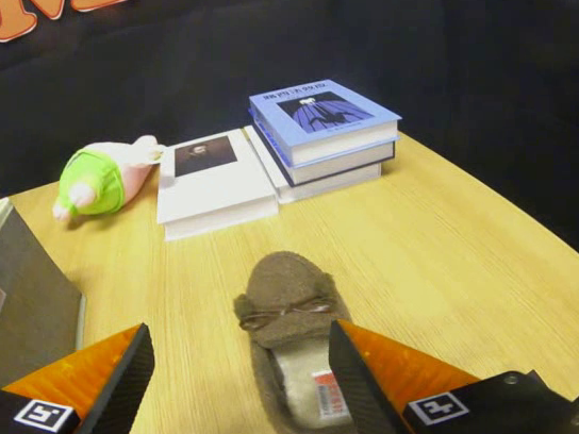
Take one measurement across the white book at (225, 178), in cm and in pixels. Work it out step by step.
Actual size ≈ 16.3 cm
Edge pixels: (158, 197), (263, 169)
Apparent size = sqrt((263 - 158)^2 + (197 - 169)^2) = 109 px
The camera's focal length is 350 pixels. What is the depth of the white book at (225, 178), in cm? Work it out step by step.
Distance = focal length * actual size / apparent size = 350 * 16.3 / 109 = 52.3 cm
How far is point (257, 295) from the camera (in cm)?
26.9
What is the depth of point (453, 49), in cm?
71.7
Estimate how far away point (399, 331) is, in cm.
26.4
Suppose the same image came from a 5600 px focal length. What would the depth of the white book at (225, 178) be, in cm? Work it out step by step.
Distance = focal length * actual size / apparent size = 5600 * 16.3 / 109 = 837.4 cm
